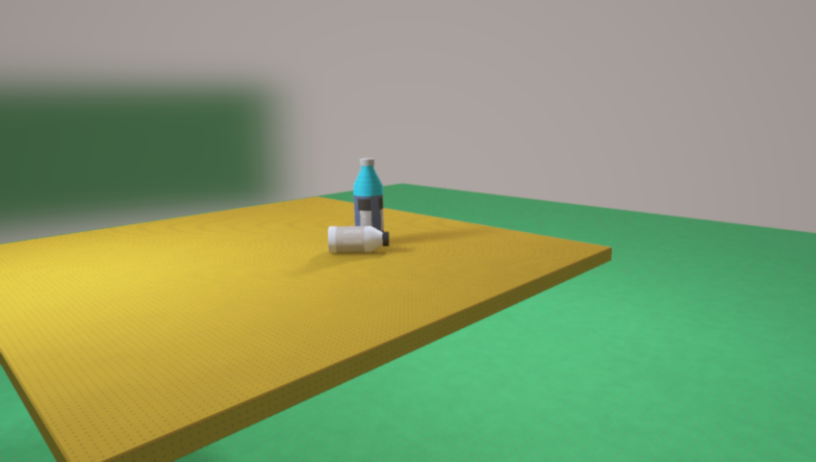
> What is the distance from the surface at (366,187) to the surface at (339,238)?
12.3 cm.
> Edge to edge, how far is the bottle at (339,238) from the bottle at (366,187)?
0.9 cm.
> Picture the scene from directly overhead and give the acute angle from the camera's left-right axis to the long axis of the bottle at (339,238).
0 degrees.
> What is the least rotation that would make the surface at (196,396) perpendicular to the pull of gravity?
0 degrees.
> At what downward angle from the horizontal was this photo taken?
13 degrees.
